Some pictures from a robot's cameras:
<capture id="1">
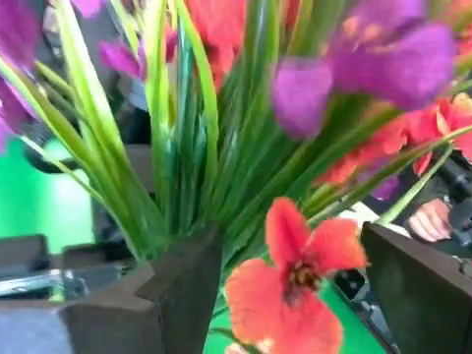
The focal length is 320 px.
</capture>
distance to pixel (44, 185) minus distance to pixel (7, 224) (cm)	7.4
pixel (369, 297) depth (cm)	39.9
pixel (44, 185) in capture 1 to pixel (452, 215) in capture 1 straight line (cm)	64.8
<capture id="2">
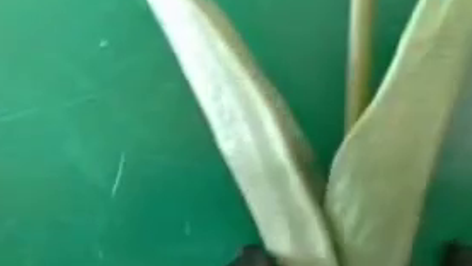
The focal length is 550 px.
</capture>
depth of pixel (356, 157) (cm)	8.3
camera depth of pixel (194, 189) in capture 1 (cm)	11.6
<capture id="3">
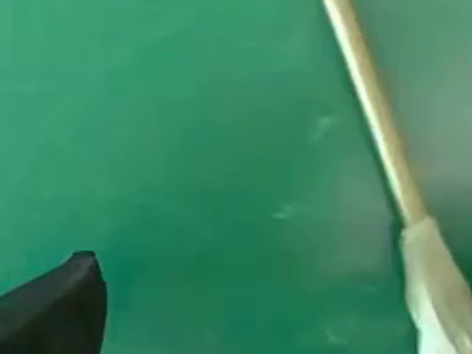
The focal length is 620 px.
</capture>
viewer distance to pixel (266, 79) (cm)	11.7
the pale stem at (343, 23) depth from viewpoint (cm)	11.4
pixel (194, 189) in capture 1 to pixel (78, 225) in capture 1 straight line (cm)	33.8
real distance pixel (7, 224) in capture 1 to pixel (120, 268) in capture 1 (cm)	24.5
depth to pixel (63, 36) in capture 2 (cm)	11.6
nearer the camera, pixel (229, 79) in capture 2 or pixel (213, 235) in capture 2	pixel (229, 79) in capture 2
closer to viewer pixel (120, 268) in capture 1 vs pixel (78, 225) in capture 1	pixel (120, 268) in capture 1
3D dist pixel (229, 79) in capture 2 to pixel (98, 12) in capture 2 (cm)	3.8
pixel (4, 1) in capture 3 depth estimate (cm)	11.7
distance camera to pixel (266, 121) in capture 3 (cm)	11.7
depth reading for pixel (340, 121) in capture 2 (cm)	9.7
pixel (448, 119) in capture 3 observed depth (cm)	11.8
